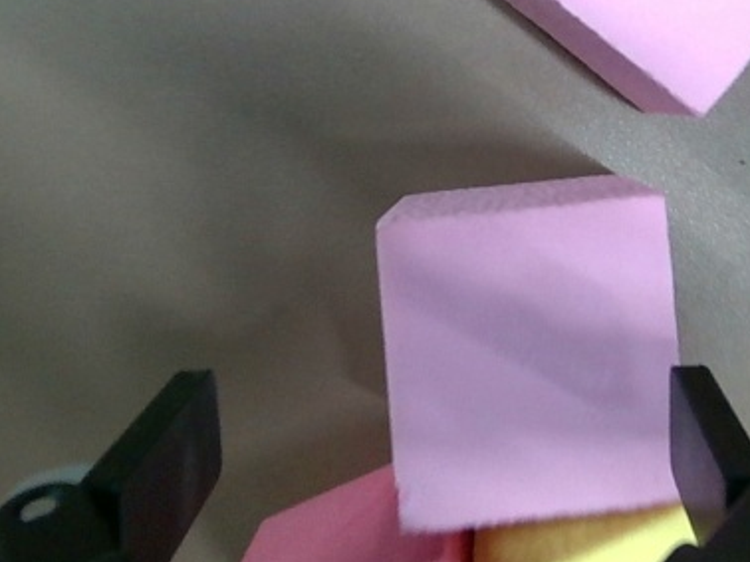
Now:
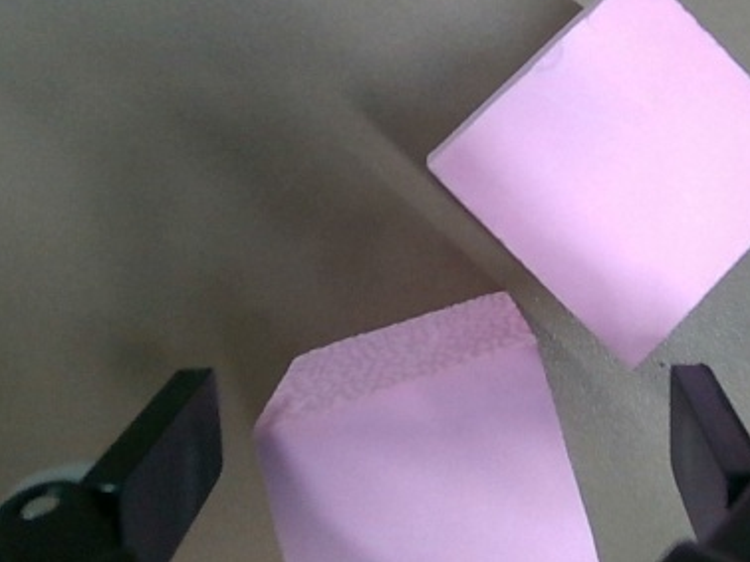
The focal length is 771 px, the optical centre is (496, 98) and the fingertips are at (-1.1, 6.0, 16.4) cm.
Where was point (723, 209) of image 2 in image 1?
out of view
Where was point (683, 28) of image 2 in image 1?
out of view
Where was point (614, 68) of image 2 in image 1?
out of view
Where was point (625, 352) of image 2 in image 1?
[694, 99]
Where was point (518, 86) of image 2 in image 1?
out of view
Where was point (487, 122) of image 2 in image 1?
out of view
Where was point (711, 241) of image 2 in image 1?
out of view
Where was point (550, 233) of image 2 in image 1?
out of view
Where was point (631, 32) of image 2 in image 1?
out of view
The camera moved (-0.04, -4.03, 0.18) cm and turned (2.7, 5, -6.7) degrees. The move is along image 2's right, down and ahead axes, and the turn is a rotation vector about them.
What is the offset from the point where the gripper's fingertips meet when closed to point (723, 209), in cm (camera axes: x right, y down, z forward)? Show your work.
Match in image 1: out of view, so can't triangulate
Estimated depth ~ 15.9 cm
Right of the camera = (x - centre x) * depth / focal length = (723 - 496) * 15.9 / 771 = 4.7 cm
Down from the camera = (y - centre y) * depth / focal length = (209 - 98) * 15.9 / 771 = 2.3 cm
From the fingertips = (right, down, depth) - fingertips = (4.7, 2.3, 15.9) - (-1.1, 6.0, 16.4) = (5.8, -3.7, -0.5) cm
If I closed now, would that point be between the fingertips? no
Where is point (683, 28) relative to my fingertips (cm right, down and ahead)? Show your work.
Match in image 1: out of view, so can't triangulate
Estimated depth ~ 16.0 cm
Right of the camera = (x - centre x) * depth / focal length = (683 - 496) * 16.0 / 771 = 3.9 cm
Down from the camera = (y - centre y) * depth / focal length = (28 - 98) * 16.0 / 771 = -1.5 cm
From the fingertips = (right, down, depth) - fingertips = (3.9, -1.5, 16.0) - (-1.1, 6.0, 16.4) = (5.0, -7.5, -0.4) cm
If I closed now, would that point be between the fingertips? no
